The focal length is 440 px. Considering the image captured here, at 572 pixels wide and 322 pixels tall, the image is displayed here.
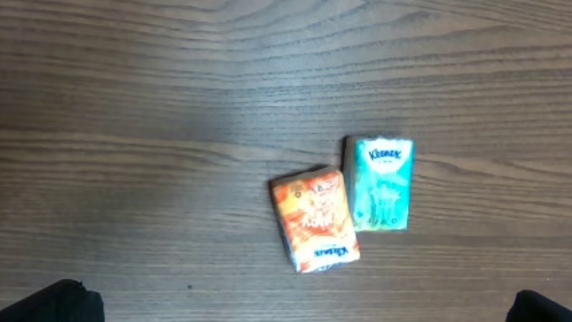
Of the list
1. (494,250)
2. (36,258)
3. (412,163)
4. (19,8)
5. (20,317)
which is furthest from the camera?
(494,250)

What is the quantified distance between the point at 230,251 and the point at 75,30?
19.7 centimetres

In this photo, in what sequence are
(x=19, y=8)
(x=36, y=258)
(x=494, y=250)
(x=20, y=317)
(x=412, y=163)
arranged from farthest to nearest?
(x=494, y=250) → (x=412, y=163) → (x=36, y=258) → (x=19, y=8) → (x=20, y=317)

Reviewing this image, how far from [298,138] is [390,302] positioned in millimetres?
173

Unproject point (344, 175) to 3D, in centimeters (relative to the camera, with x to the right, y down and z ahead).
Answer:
(4.7, 1.1, 35.1)

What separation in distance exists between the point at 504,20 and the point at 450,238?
19.8 cm

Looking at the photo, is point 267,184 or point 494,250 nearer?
point 267,184

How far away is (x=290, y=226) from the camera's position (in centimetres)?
32.9

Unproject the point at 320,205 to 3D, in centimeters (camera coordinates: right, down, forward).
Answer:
(2.6, 3.4, 32.7)

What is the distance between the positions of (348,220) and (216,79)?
145 mm

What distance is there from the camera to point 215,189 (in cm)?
34.0

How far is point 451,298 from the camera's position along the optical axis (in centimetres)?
40.5

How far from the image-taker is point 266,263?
359 millimetres

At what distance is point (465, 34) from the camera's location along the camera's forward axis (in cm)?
36.3

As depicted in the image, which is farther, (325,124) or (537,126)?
(537,126)

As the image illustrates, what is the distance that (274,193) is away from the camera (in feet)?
1.075

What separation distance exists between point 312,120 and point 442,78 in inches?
4.72

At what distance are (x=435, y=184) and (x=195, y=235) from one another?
20.9 centimetres

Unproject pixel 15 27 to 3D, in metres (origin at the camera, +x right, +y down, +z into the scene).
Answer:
(-0.180, -0.089, 0.293)

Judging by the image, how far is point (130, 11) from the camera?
0.306 m

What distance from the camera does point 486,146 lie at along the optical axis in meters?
0.386

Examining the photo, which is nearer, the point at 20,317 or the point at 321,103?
the point at 20,317

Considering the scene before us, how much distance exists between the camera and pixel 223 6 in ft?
1.046
